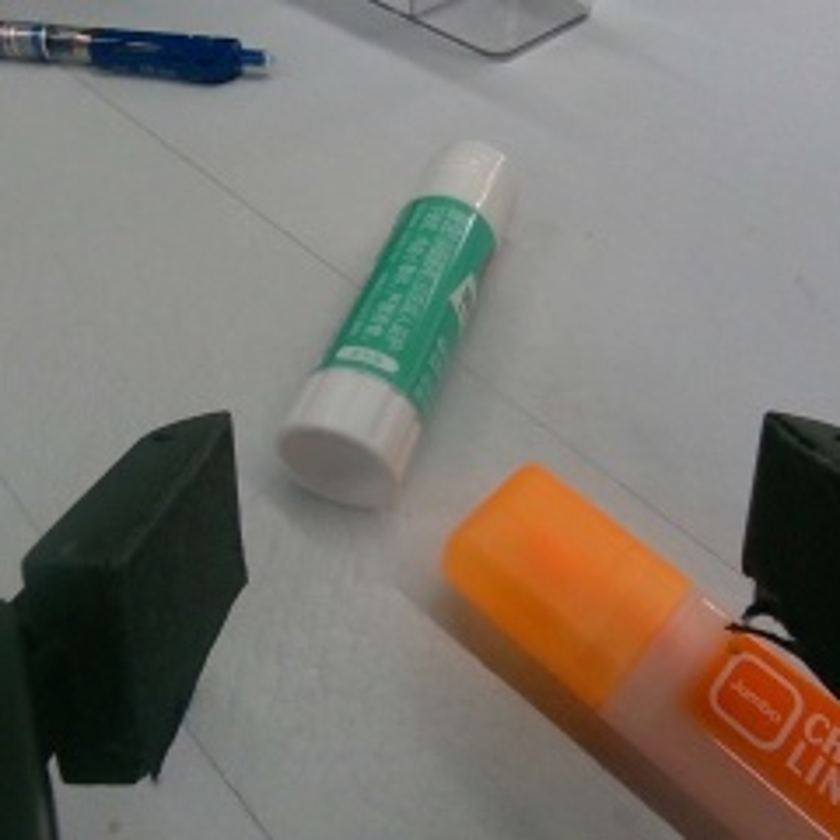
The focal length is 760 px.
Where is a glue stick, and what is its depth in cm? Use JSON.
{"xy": [351, 428], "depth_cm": 13.7}
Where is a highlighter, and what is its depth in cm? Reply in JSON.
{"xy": [733, 722], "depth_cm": 11.3}
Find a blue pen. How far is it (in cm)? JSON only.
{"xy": [201, 61], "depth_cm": 25.0}
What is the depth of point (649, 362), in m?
0.182
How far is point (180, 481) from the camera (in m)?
0.077
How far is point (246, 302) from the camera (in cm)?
19.1
